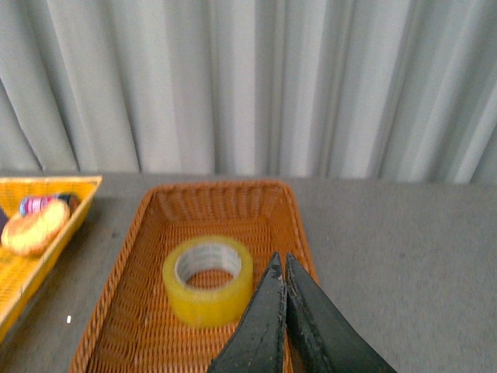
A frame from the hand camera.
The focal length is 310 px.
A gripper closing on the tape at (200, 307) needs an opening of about 4 inches.
